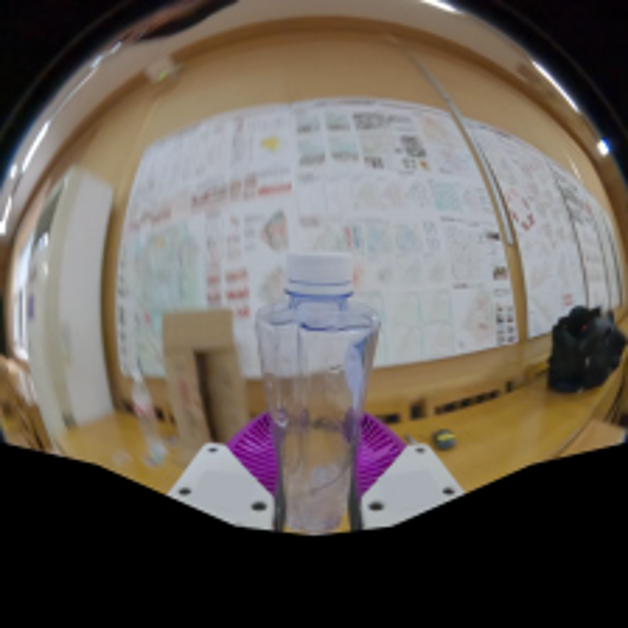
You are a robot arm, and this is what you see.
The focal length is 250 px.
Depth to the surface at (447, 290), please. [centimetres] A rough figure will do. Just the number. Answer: 75
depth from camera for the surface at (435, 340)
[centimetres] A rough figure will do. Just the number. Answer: 75
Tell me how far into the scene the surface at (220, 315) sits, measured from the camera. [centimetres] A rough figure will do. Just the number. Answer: 61
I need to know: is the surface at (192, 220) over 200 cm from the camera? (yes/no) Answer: no
